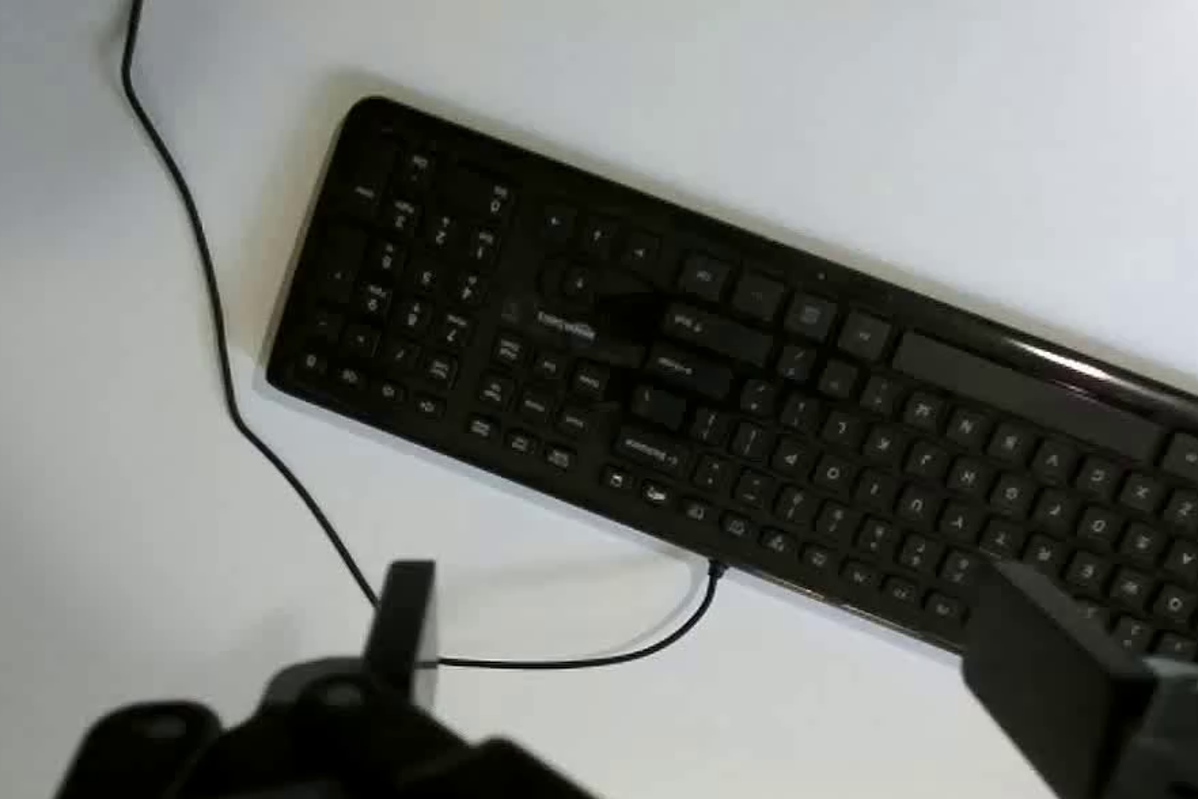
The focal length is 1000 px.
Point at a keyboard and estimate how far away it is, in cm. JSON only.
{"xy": [751, 401], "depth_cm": 42.9}
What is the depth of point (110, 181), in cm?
47.2
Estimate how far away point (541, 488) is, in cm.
45.4
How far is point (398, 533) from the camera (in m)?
0.494
